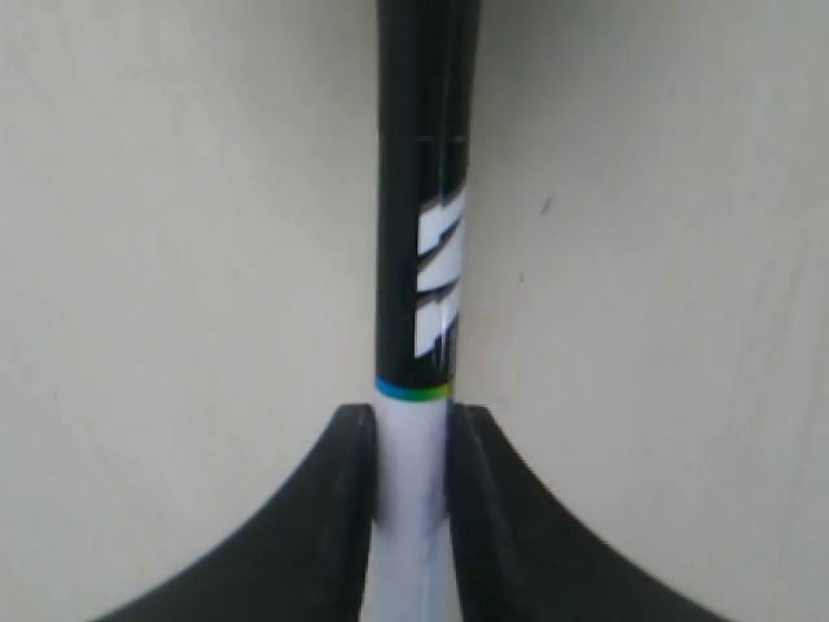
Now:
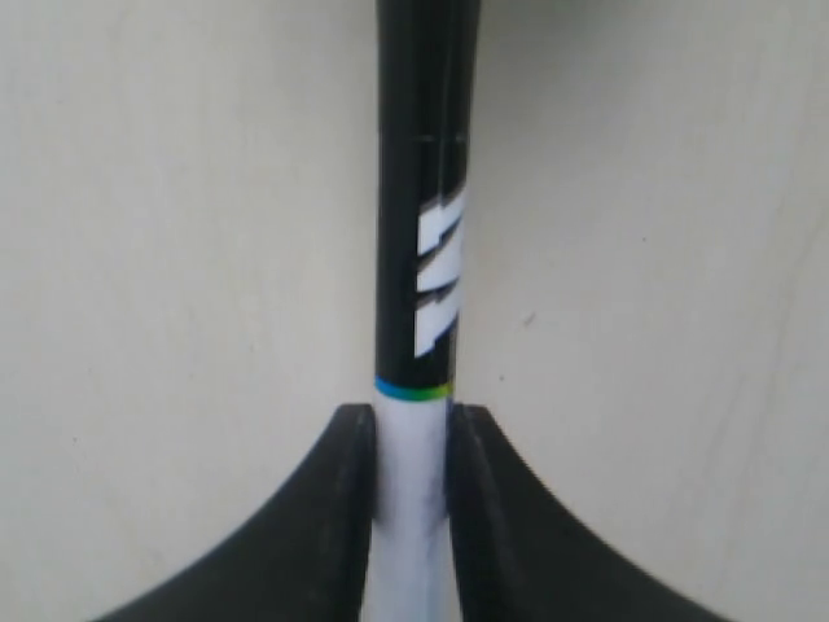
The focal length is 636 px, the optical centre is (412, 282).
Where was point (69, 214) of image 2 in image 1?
[18, 133]
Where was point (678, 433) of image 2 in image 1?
[736, 325]
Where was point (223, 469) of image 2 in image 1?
[223, 420]
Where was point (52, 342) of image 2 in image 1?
[20, 289]
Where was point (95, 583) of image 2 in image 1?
[102, 564]
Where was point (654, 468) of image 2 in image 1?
[711, 372]
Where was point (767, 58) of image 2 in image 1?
out of view
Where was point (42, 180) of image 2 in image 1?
out of view
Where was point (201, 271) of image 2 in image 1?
[170, 186]
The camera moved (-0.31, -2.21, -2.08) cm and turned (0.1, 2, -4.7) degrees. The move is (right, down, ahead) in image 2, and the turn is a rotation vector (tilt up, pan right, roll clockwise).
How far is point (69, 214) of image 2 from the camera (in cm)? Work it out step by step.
In image 1: (18, 133)
Lens distortion: small
With the camera's turn undone = (18, 133) rotated by (-0.1, -2, 4.7) degrees = (1, 97)
Shift in y = 97 − 214 = -117 px
Pixels from centre = 97 − 282 = -185 px
Depth = (focal length × move down − pixels from centre × move ahead) / shift = (636 × (-2.21) − (-185) × (-2.08)) / (-117) = (-1405.56 − 384.8) / (-117) = -1790.36 / (-117) = 15.3 cm
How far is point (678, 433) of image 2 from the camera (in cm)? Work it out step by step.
In image 1: (736, 325)
Lens distortion: small
With the camera's turn undone = (736, 325) rotated by (-0.1, -2, 4.7) degrees = (704, 350)
Shift in y = 350 − 433 = -83 px
Pixels from centre = 350 − 282 = 68 px
Depth = (focal length × move down − pixels from centre × move ahead) / shift = (636 × (-2.21) − 68 × (-2.08)) / (-83) = (-1405.56 − (-141.44)) / (-83) = -1264.12 / (-83) = 15.2 cm
